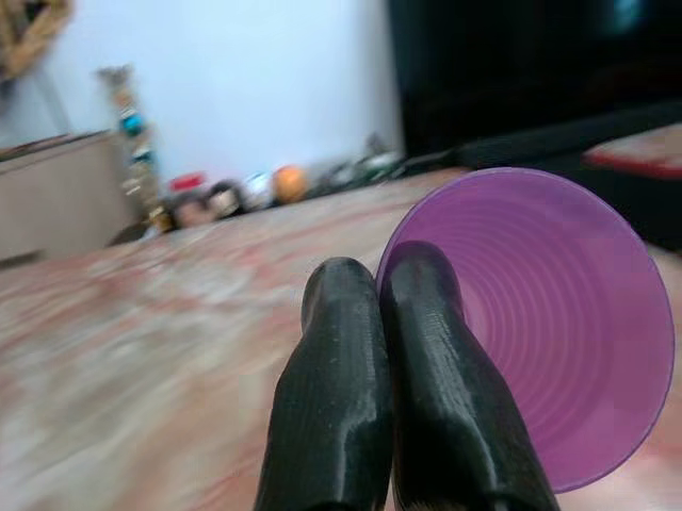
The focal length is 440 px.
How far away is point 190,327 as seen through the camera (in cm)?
43.8

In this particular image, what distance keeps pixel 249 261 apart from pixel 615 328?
0.500 meters

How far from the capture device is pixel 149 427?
1.021 feet

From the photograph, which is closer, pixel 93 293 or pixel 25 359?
pixel 25 359

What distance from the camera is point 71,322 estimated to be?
0.507 meters

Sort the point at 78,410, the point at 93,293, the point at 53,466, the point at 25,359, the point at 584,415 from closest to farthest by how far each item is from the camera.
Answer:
the point at 584,415, the point at 53,466, the point at 78,410, the point at 25,359, the point at 93,293

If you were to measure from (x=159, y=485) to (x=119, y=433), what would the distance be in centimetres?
7.2

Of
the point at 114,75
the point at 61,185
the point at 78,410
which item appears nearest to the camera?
the point at 78,410

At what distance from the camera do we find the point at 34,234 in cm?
82.4

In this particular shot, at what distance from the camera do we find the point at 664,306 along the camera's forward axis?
10.2cm

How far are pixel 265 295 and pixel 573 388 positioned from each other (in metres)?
0.383

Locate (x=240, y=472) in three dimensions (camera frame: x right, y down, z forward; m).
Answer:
(-0.064, 0.132, 0.259)

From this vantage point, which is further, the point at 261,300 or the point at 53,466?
the point at 261,300

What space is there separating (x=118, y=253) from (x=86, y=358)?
35.4 cm

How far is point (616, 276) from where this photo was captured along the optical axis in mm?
114

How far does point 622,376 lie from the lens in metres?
0.108

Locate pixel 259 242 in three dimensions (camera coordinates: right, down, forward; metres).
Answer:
(-0.128, -0.018, 0.637)

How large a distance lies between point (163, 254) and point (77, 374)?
298 mm

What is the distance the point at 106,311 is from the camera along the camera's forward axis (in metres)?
0.512

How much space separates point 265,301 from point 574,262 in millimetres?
370

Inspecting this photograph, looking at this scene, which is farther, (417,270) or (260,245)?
(260,245)

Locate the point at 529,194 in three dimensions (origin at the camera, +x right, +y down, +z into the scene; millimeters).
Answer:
(49, -16, 116)

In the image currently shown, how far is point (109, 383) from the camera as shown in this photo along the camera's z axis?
373 mm
